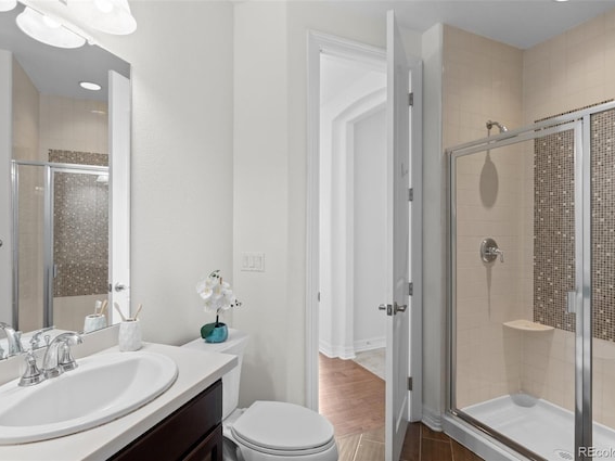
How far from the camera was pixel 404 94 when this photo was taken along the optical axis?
2.08 meters

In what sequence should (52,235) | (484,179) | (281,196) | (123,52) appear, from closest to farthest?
1. (52,235)
2. (123,52)
3. (281,196)
4. (484,179)

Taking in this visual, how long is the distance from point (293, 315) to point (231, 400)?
0.52 meters

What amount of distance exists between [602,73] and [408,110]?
1.12 m

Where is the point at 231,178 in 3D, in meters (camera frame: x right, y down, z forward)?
(-0.43, -0.30, 2.05)

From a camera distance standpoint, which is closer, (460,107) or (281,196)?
(281,196)

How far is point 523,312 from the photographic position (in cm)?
225

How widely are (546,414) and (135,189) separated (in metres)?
2.54

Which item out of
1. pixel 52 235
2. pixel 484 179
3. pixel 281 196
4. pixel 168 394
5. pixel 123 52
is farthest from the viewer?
pixel 484 179

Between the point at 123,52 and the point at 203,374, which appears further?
the point at 123,52

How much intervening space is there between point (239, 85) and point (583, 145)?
5.73 feet

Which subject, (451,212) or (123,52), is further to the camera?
(451,212)

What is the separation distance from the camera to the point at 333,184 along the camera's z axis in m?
3.69

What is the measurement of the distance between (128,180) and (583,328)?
7.17 ft

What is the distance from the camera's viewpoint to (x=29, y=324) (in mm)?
1164

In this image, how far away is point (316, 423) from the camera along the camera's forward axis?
1.54 metres

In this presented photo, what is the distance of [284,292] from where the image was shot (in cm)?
192

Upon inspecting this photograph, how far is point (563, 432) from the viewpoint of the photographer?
1939 mm

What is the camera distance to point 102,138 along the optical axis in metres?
1.46

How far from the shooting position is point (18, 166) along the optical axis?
1120 millimetres

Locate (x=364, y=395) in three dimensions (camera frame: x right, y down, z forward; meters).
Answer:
(0.43, 1.25, 2.75)

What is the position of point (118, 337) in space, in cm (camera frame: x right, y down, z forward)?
(-77, 44, 147)

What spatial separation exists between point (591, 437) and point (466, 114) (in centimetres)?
184
